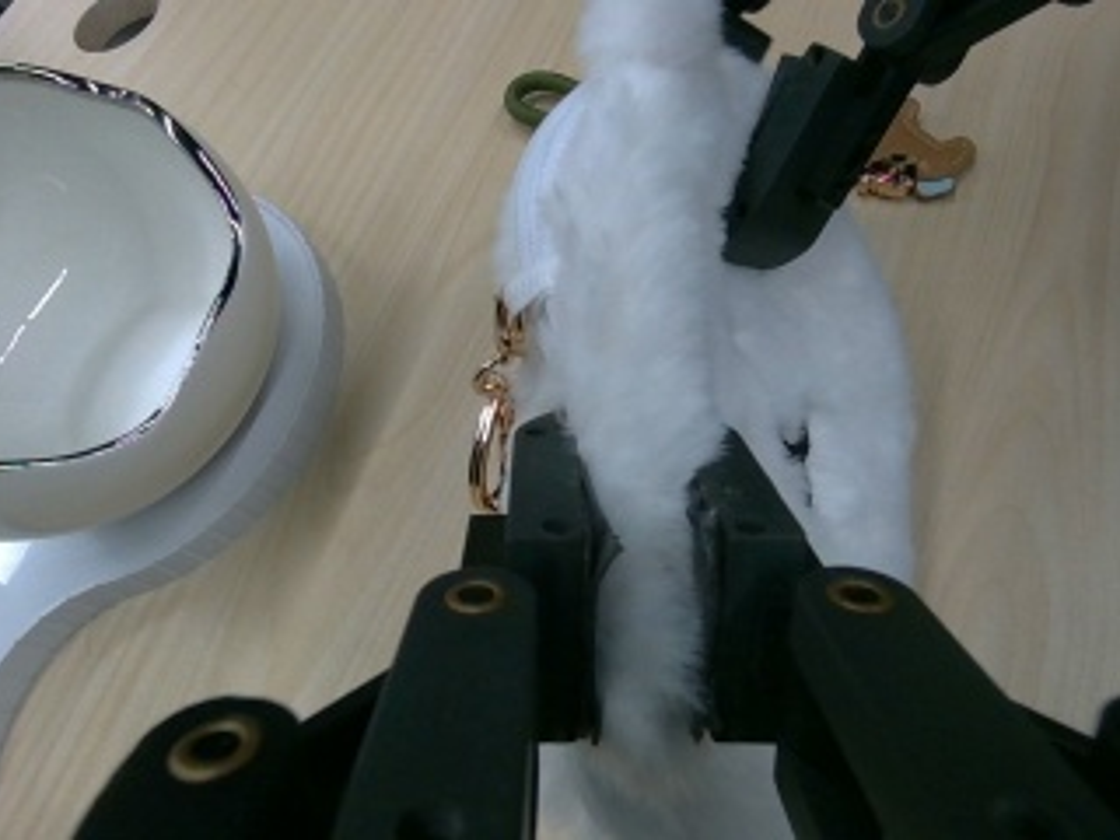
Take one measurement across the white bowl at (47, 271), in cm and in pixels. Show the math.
Physical span ≈ 13.3 cm
Edge pixels: (49, 71), (49, 533)
Span in the image = 533 - 71 = 462 px
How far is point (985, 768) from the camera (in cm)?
5.0
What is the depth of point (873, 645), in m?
0.063
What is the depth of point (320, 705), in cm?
22.5
